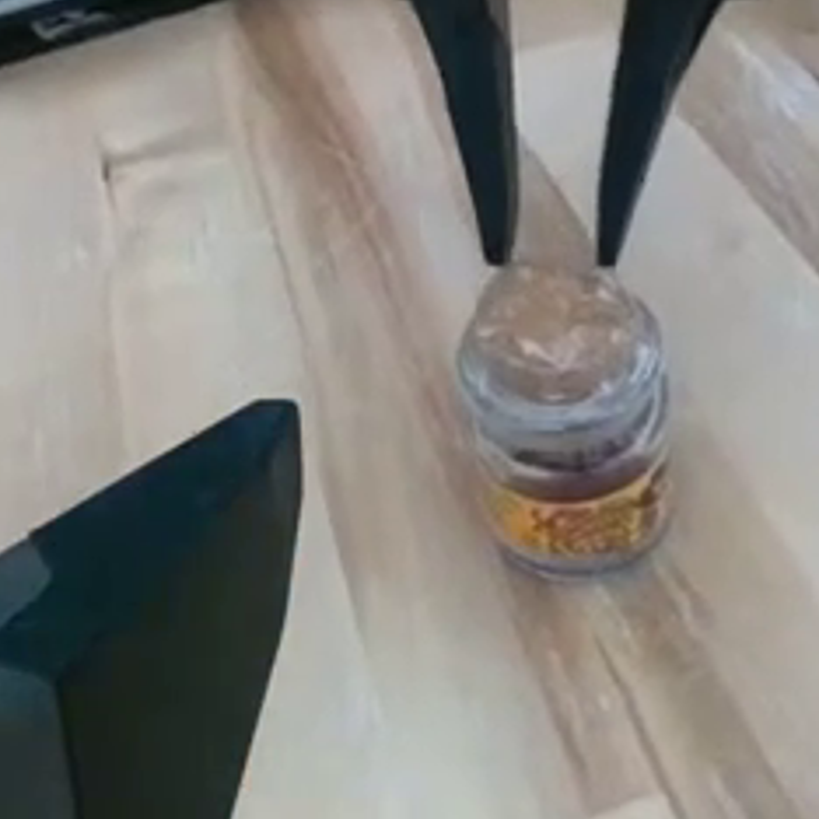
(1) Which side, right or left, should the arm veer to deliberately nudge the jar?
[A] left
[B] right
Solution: [B]
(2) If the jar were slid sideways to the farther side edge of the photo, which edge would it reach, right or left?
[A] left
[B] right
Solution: [A]
